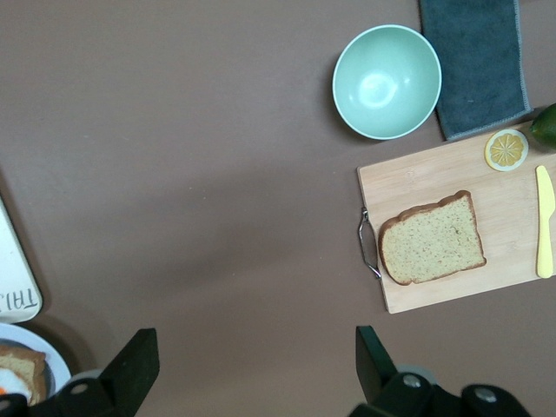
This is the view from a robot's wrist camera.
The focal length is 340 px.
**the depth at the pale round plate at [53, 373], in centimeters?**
53

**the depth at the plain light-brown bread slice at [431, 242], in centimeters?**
48

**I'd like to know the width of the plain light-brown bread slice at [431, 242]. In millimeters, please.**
144

